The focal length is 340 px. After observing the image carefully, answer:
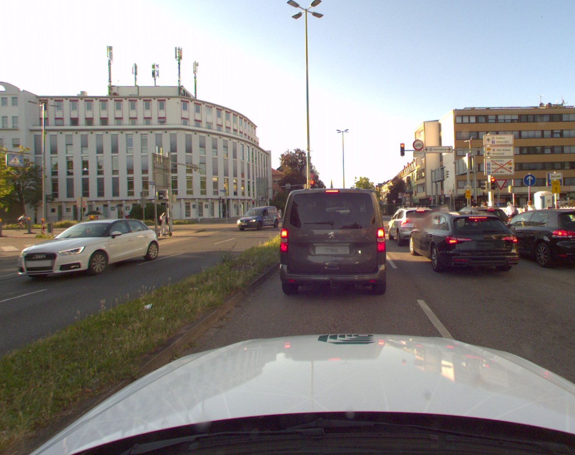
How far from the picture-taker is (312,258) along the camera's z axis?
18.6 ft

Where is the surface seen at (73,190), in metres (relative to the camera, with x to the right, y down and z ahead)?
(-34.65, -6.30, 62.27)

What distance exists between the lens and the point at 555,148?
5198cm

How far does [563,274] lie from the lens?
21.8 feet

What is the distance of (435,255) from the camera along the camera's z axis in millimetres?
7766

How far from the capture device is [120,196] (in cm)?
6166

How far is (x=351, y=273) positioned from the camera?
5.49 m

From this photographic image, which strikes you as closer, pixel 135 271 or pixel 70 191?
pixel 135 271

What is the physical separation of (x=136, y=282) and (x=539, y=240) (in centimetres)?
985

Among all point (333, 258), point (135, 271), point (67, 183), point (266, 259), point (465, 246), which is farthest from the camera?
point (67, 183)

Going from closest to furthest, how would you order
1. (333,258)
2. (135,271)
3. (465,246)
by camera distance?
(333,258) < (465,246) < (135,271)

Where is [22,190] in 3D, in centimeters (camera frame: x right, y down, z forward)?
(-3970, -586, 5884)

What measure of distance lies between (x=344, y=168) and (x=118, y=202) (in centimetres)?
3909

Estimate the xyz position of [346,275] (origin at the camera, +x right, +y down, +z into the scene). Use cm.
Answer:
(98, 75, 540)

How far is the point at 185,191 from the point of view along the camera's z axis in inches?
2408

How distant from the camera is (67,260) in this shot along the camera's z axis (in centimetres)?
949

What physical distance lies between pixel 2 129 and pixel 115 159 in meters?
16.7

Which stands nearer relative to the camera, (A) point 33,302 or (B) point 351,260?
(B) point 351,260

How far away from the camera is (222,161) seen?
6559 cm

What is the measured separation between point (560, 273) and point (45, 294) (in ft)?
35.4

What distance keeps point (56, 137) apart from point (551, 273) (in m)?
71.8

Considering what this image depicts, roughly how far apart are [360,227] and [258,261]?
407cm

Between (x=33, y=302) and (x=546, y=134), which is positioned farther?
(x=546, y=134)
